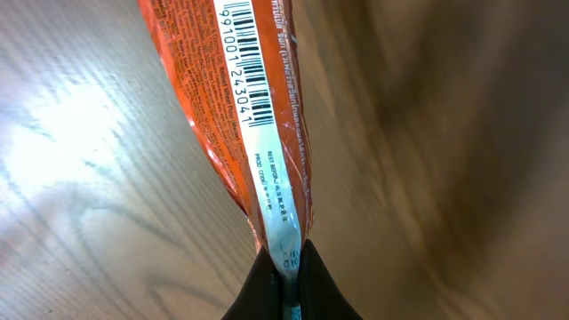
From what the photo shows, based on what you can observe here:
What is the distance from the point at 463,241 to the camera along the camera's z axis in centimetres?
30.7

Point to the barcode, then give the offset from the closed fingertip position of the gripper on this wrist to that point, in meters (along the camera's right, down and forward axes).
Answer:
[247,60], offset (-0.008, -0.060, -0.022)

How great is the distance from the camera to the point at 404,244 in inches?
11.72

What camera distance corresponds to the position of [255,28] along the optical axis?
72mm

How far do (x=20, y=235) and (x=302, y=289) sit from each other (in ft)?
0.95

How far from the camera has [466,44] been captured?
0.24 metres

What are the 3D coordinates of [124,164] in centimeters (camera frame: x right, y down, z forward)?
(-12.9, 0.5, 23.6)

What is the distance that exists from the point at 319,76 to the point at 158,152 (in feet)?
0.48

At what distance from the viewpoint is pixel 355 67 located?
0.23 meters

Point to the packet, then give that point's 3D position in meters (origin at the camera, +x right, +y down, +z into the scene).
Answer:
(233,133), at (-0.013, -0.007, 0.076)

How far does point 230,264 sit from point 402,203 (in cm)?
17.8

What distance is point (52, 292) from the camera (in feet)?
0.87

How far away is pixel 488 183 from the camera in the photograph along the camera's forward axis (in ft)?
0.94

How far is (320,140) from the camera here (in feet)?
0.82

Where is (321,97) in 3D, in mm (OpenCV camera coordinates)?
(32, -51, 237)

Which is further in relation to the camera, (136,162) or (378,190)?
(378,190)

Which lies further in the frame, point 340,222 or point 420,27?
point 340,222

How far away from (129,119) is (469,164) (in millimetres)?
308

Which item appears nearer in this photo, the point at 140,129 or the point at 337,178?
the point at 140,129
